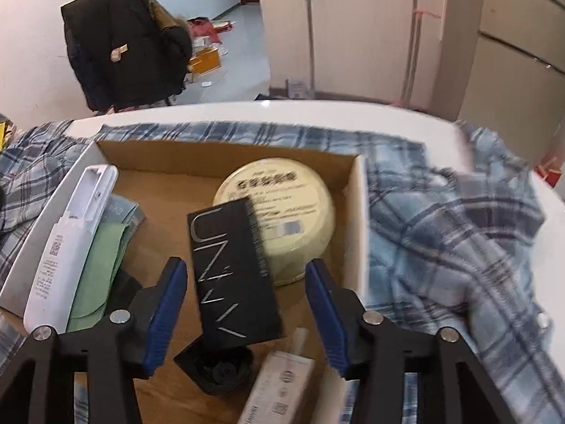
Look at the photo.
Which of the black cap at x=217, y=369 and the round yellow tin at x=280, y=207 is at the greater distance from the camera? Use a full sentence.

Seen from the camera, of the black cap at x=217, y=369 and the round yellow tin at x=280, y=207 the further one is the round yellow tin.

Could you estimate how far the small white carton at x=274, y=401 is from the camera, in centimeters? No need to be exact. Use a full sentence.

From where the picture was taken, the small white carton at x=274, y=401 is about 9 cm away.

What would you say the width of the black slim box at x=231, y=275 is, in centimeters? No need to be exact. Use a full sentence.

Width-wise, the black slim box at x=231, y=275 comes in at 3 cm.

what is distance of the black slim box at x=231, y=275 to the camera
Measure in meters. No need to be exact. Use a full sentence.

The black slim box at x=231, y=275 sits 0.12 m from the camera.

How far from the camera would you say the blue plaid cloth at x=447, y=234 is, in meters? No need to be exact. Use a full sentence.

The blue plaid cloth at x=447, y=234 appears at a camera distance of 0.15 m.

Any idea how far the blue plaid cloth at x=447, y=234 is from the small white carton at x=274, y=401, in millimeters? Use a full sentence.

The direct distance between the blue plaid cloth at x=447, y=234 and the small white carton at x=274, y=401 works out to 151 mm.

